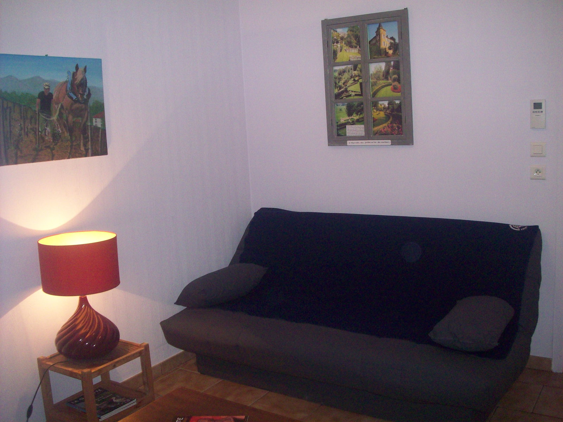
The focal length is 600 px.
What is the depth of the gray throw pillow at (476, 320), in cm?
289.1
